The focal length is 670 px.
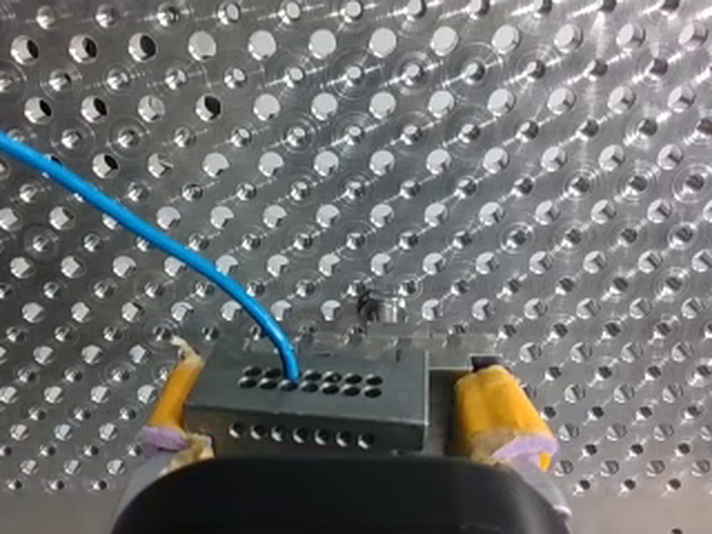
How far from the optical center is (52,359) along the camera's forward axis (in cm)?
27.1

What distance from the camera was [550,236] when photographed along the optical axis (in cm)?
24.6

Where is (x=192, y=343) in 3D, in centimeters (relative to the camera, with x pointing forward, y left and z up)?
(26.7, 6.6, -3.1)

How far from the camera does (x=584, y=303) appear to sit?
257mm

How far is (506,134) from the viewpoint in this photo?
0.758 feet

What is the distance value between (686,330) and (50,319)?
248mm

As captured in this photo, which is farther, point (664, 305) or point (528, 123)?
point (664, 305)

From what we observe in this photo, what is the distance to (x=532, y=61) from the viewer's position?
0.726ft

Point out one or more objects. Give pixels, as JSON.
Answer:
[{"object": "grey connector", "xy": [305, 399]}, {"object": "blue cable", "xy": [94, 201]}]

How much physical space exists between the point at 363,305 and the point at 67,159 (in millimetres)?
120

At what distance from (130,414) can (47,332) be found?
0.163ft

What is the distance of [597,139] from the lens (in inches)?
9.12

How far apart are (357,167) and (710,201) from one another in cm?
12.4

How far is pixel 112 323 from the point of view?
0.263m

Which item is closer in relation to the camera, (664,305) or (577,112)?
(577,112)

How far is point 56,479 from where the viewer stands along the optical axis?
0.975ft

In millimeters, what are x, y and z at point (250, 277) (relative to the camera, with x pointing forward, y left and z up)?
(254, 40, -4)
